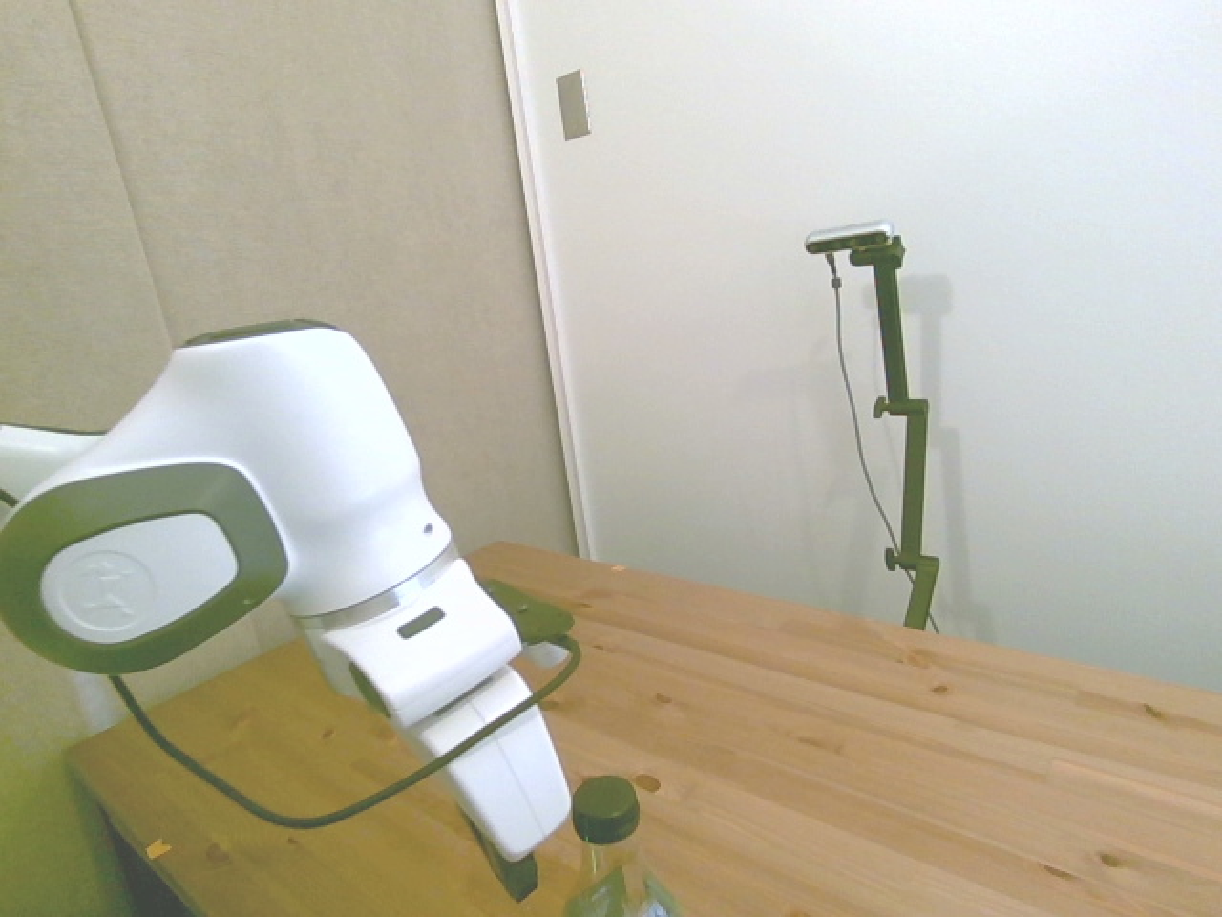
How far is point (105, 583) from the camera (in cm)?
29.1
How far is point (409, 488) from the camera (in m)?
0.35
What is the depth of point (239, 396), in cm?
31.5
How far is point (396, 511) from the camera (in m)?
0.35
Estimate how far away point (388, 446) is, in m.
0.34
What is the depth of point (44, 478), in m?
0.39
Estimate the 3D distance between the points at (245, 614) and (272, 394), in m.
0.10
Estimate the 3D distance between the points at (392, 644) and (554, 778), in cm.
9.4
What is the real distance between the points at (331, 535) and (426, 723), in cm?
9.2
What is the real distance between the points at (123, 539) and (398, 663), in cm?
11.7
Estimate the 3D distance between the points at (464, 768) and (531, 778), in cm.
3.1
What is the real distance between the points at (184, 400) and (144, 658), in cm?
10.7
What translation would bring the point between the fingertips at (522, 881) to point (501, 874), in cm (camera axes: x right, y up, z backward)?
-0.9, 1.7, 2.3
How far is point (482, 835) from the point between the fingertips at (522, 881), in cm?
5.4
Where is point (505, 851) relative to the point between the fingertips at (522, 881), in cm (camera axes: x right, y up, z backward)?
0.6, 8.0, 11.7
